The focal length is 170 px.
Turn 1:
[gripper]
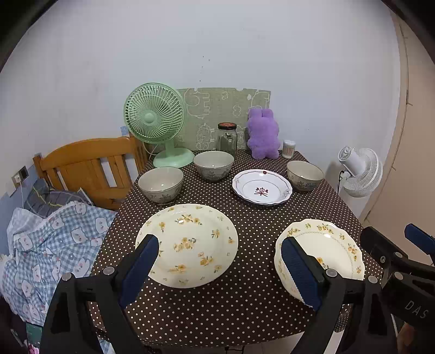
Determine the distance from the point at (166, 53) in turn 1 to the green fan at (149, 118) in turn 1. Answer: 321 millimeters
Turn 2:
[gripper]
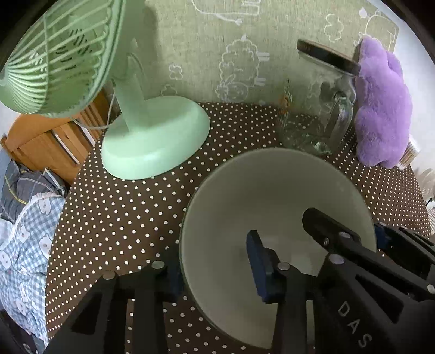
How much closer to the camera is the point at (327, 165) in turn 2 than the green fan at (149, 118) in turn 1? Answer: 333 millimeters
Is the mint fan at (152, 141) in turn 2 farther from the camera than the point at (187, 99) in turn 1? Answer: No
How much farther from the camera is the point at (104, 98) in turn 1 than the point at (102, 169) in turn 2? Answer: 345 millimeters
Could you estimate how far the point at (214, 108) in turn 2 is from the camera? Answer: 245 millimeters
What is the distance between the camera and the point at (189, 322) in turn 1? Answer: 200 millimeters
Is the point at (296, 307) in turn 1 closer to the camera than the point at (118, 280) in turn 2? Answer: No
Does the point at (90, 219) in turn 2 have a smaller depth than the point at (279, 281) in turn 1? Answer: Yes
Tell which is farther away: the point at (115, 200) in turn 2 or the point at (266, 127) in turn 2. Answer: The point at (266, 127) in turn 2
